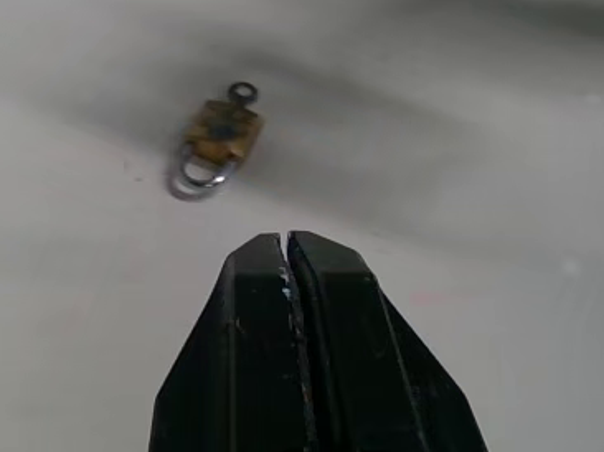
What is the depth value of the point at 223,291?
Approx. 0.08m
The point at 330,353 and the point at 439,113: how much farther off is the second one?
Approx. 0.19m
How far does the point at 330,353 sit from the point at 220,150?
Approx. 0.16m
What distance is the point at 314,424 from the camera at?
Approx. 0.06m
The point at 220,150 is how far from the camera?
Approx. 0.22m
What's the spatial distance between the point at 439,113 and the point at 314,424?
Approx. 0.21m
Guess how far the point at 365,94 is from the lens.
Approx. 0.26m
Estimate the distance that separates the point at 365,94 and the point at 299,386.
Approx. 0.20m
